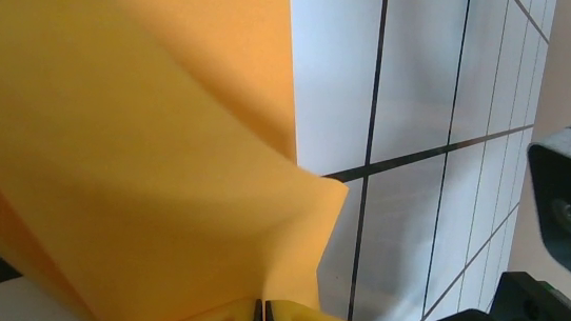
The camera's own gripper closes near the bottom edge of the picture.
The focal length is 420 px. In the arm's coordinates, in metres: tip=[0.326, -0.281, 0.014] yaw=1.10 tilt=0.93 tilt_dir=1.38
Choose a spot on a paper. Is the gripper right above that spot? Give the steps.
Paper: at (133, 101)
Going straight down, the gripper lands at: (239, 307)
Offset right in the image ≈ -0.028 m
Offset up in the image ≈ 0.050 m
Image right, in the arm's axes = (cos(yaw), sin(yaw)) = (cos(1.10), sin(1.10)) = (0.454, 0.891)
Image up, in the arm's axes = (-sin(yaw), cos(yaw)) = (-0.891, 0.454)
Move = offset right · image right + offset up · image up = -0.028 · (0.454, 0.891) + 0.050 · (-0.891, 0.454) = (-0.057, -0.002) m
Goal = tip + move = (0.326, -0.281) + (-0.057, -0.002) = (0.269, -0.283) m
Distance to move = √((-0.057)² + (-0.002)²) = 0.057 m
Lined up (within 0.02 m)? 0.057 ≥ 0.02, so no
